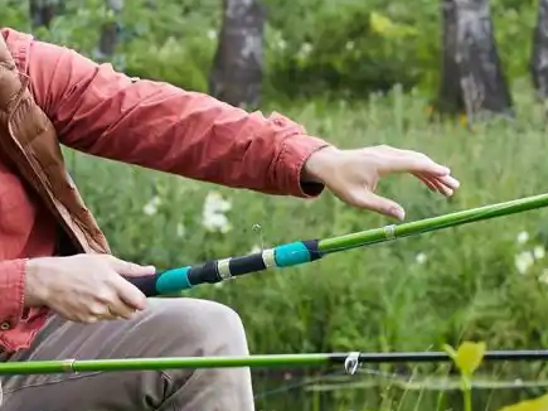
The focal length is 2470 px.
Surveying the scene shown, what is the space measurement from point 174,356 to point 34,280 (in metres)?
0.25

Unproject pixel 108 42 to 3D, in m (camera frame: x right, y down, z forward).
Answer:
(-0.93, -0.92, 13.91)

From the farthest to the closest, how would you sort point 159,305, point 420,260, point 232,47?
point 232,47
point 420,260
point 159,305

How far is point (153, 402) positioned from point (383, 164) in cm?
41

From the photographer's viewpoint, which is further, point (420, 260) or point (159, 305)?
point (420, 260)

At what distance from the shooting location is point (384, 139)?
485 inches

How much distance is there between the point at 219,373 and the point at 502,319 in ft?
19.6

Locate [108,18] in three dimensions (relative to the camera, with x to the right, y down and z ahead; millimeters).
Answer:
(-731, -828, 10906)

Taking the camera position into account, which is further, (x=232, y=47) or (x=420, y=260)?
(x=232, y=47)

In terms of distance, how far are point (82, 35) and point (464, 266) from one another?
8.22 ft

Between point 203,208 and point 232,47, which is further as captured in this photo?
point 232,47

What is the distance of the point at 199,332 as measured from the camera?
3101mm

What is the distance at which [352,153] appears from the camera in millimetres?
3192

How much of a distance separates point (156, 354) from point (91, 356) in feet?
0.36

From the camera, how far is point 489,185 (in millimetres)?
10367

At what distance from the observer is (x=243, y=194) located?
31.3 ft

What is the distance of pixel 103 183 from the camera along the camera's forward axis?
944 cm

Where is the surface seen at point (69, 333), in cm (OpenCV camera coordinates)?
(-26, 17, 320)

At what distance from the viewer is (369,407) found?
768 cm

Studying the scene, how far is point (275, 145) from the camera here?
3.25 meters

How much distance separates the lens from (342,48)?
1981 centimetres

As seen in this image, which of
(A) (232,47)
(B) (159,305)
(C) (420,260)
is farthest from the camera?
(A) (232,47)

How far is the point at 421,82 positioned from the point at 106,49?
194 inches
